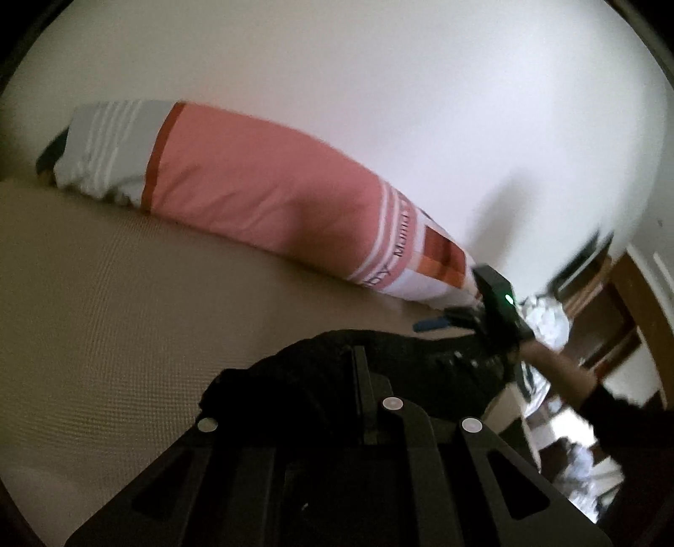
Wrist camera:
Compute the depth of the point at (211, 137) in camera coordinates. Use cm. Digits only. 21.3
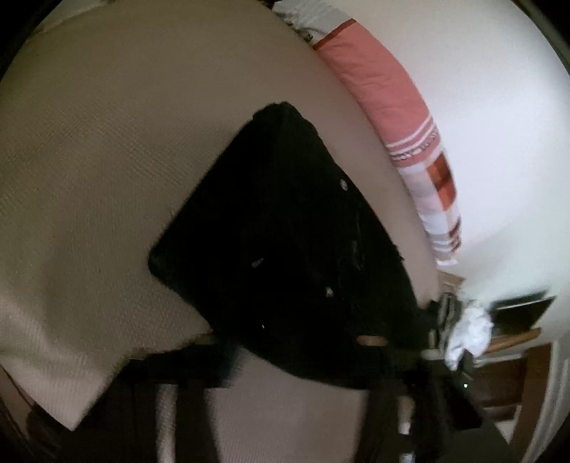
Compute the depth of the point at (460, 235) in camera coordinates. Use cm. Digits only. 64.0
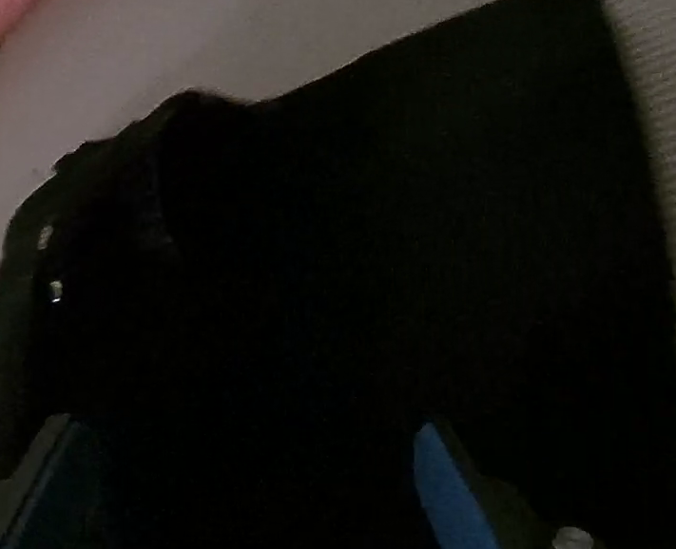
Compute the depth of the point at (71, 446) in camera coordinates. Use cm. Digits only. 9.7
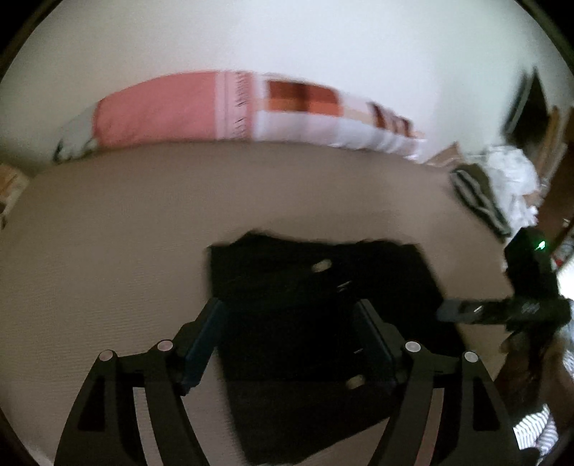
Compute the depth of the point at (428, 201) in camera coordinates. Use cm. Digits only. 47.1
